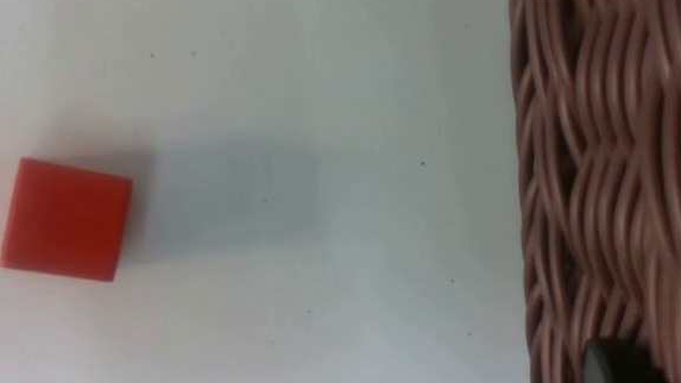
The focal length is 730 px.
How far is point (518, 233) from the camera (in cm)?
30.6
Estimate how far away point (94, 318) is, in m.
0.230
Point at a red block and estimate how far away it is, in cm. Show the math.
Position in the image: (65, 218)
Endpoints: (56, 274), (77, 168)
Size in the image = √((77 − 56)² + (274 − 168)²) = 108 px
Actual size ≈ 3.0 cm
Depth = focal length × actual size ÷ size in the image = 730 × 3.0 ÷ 108 = 20.3 cm
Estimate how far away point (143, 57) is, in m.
0.239
